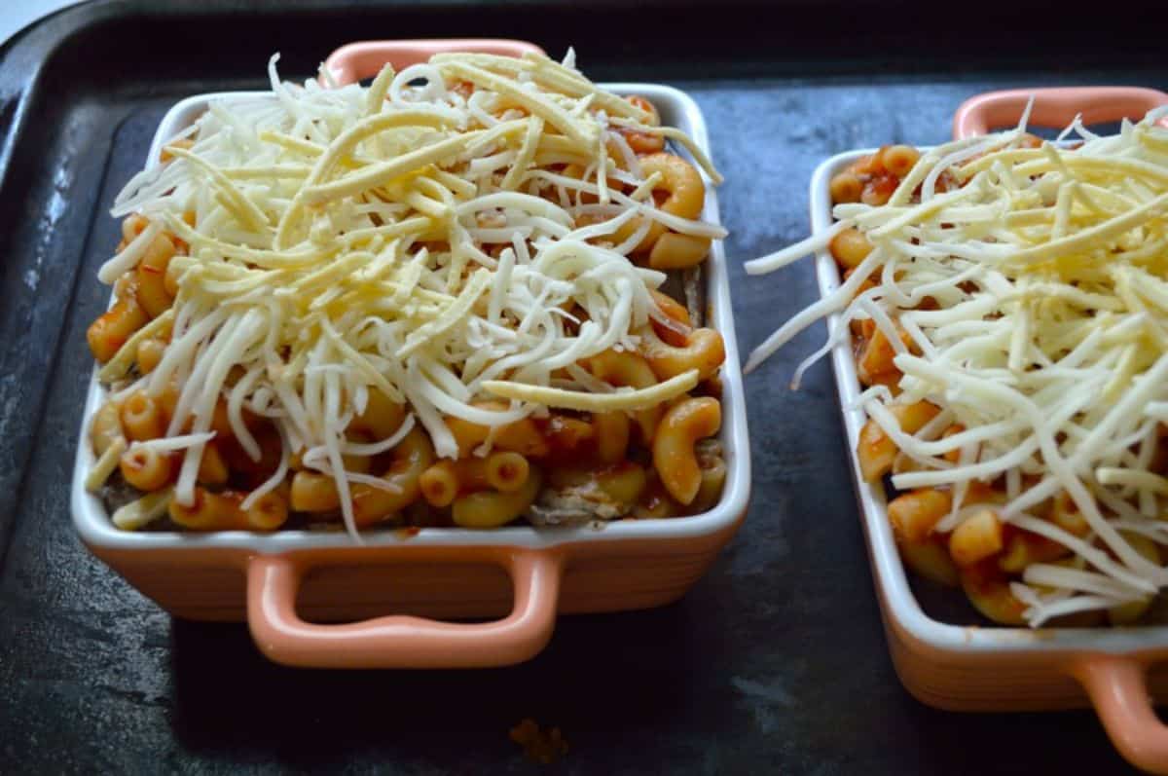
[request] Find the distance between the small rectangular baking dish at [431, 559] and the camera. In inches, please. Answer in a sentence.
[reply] The estimated depth of the small rectangular baking dish at [431, 559] from the camera is 13.3 inches.
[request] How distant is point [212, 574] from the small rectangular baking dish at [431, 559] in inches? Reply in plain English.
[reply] Straight-line distance, the small rectangular baking dish at [431, 559] to point [212, 574]: 1.7 inches.
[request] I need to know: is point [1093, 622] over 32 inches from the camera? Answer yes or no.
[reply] no
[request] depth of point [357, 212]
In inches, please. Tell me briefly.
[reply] The depth at point [357, 212] is 14.0 inches.
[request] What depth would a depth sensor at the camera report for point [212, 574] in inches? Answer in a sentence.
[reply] As far as I can tell, point [212, 574] is 13.6 inches from the camera.
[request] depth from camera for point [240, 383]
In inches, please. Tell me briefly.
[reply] The distance from the camera to point [240, 383] is 13.3 inches.
